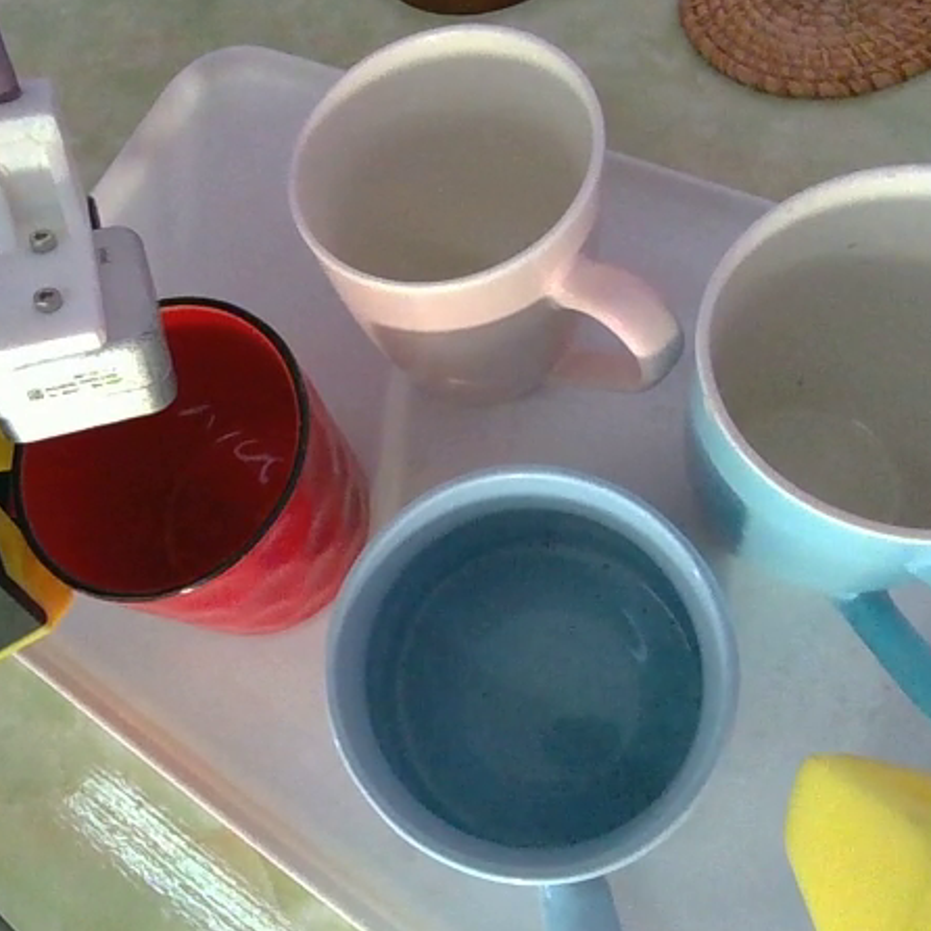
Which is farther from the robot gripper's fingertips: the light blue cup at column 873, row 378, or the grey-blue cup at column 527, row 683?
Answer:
The light blue cup
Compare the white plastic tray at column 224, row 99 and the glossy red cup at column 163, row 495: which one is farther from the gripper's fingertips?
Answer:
The white plastic tray
